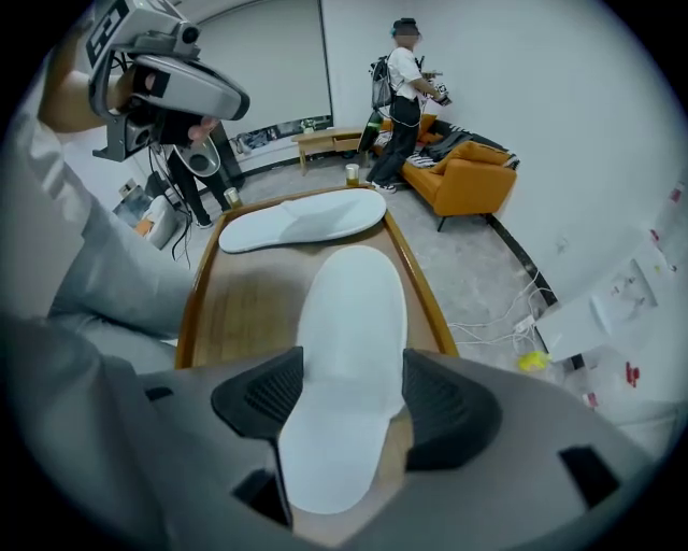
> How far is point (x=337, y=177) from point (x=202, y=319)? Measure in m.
Approximately 2.015 m
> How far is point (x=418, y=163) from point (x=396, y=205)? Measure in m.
Approximately 0.407 m
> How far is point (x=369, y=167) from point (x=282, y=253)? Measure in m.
Approximately 2.187 m
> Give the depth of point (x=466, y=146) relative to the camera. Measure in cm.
Approximately 67.2 cm
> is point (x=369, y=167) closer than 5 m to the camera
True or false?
True
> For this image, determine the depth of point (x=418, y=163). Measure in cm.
Approximately 109.6 cm
